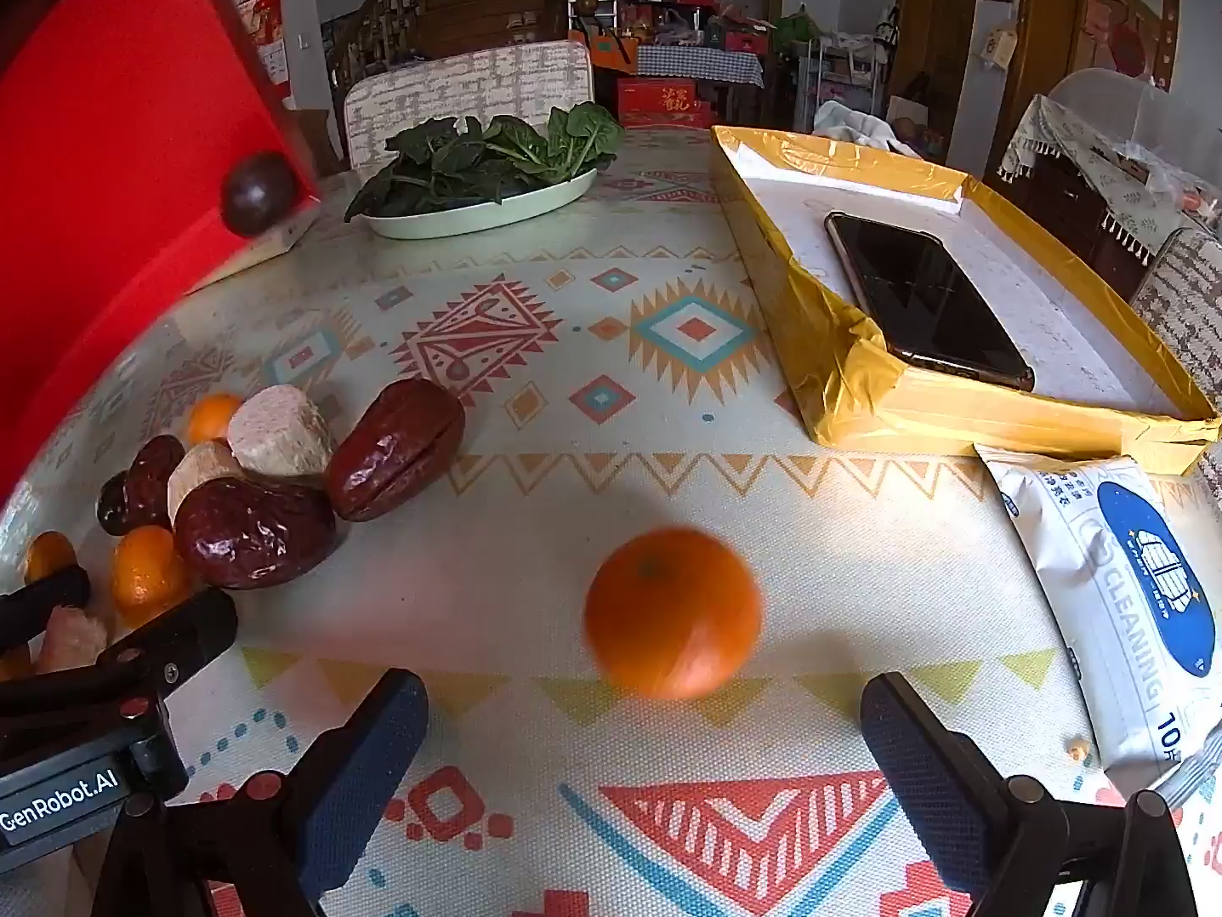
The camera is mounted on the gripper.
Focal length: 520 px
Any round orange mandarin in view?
yes
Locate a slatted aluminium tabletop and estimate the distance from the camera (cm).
slatted aluminium tabletop not found
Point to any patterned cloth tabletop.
(619,415)
